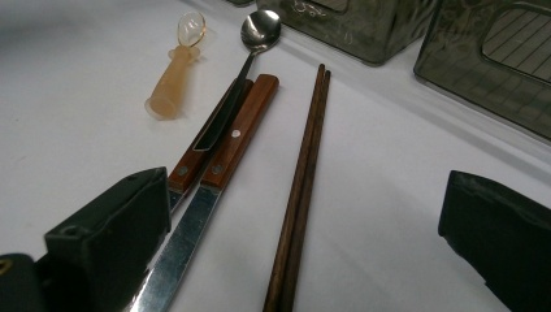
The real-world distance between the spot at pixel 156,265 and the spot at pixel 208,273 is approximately 2.4 centimeters.
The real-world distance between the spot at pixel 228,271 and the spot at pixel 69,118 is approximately 17.2 centimeters.
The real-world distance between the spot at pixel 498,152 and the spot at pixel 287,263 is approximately 13.5 centimeters.
